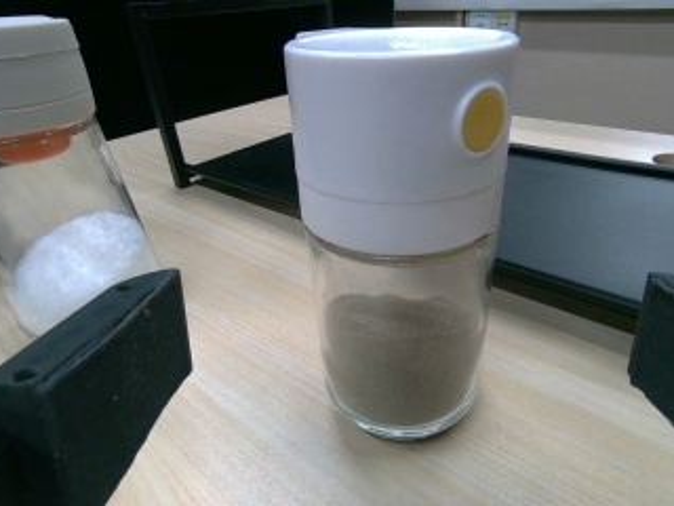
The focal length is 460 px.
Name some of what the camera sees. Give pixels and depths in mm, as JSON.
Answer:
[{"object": "salt jar", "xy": [32, 171], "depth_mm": 193}]

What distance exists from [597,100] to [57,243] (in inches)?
65.56

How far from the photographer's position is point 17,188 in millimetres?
194

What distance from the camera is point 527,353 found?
20.1cm

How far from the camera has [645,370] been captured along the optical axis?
8.3 centimetres

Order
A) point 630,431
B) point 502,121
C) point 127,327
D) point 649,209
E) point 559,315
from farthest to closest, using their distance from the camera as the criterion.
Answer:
1. point 649,209
2. point 559,315
3. point 630,431
4. point 502,121
5. point 127,327

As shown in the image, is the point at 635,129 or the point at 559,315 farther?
the point at 635,129

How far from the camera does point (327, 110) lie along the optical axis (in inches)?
4.33

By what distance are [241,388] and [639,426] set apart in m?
0.157

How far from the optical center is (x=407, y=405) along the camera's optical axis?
15.6 centimetres

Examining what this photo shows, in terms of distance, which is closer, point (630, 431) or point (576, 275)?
point (630, 431)

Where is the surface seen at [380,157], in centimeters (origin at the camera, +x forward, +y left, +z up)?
(10.9, -1.0, 2.3)

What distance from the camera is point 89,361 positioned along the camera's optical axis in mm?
64

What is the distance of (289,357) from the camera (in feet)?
0.700

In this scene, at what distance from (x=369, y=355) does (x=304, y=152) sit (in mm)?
68

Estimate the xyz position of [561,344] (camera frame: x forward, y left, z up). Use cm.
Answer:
(20.3, -10.3, -4.2)

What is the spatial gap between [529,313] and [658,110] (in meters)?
1.523

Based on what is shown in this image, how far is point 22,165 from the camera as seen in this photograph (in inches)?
7.51
